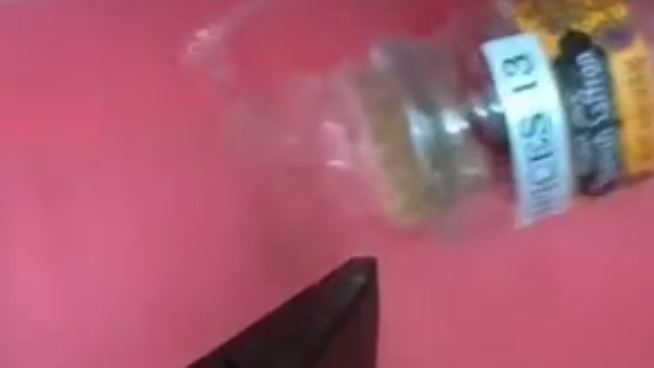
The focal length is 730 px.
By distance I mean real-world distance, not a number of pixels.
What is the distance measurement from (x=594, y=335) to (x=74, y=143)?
114 mm

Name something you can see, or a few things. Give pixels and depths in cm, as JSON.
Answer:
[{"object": "pink bin", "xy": [16, 264], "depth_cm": 15.1}]

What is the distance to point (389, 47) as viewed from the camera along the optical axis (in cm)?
14.2

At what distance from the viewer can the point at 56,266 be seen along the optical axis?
0.15 m

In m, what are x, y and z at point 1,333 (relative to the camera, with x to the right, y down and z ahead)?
(-0.060, 0.028, 0.152)

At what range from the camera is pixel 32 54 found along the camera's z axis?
14.9 cm

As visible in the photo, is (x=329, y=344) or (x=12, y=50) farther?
(x=12, y=50)

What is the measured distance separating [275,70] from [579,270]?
77 millimetres

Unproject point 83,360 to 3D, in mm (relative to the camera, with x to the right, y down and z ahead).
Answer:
(-46, 34, 152)

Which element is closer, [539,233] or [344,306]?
[344,306]

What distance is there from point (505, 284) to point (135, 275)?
7.5 cm

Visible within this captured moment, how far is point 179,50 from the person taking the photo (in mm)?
149

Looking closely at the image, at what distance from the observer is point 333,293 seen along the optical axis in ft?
0.31

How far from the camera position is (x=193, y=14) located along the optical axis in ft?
0.49

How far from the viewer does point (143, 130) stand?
150mm

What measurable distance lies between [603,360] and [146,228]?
100 millimetres

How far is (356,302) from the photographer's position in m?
0.09
